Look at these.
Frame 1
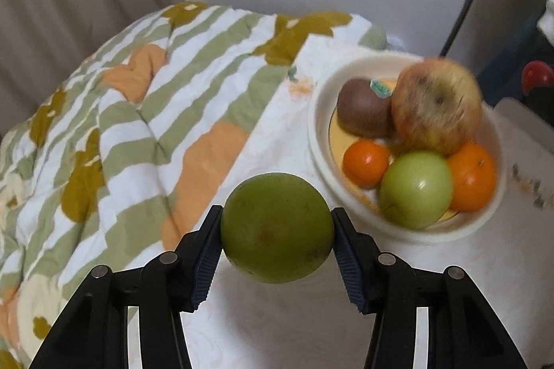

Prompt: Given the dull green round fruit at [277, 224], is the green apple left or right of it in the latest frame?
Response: right

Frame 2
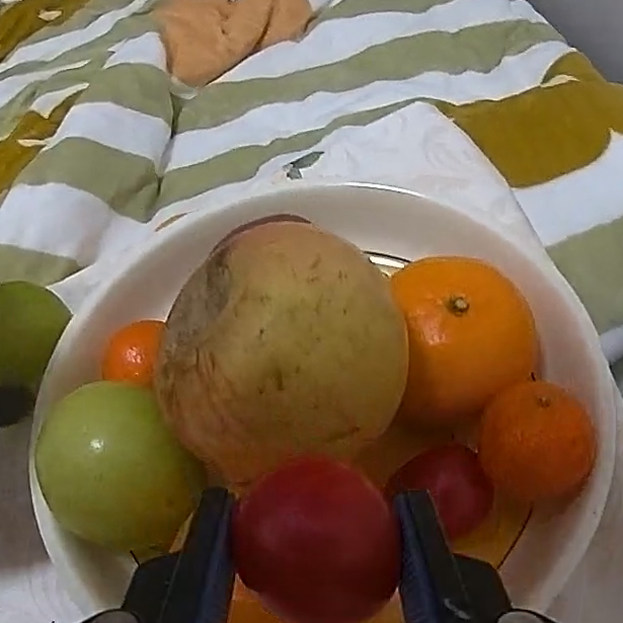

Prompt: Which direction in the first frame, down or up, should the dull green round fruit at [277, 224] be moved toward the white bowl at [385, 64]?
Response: up

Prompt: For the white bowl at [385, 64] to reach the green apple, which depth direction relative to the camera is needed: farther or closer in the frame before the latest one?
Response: closer

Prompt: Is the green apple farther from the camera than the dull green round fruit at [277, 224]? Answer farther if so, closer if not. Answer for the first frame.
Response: farther

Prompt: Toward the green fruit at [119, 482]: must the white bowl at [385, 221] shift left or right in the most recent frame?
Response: left

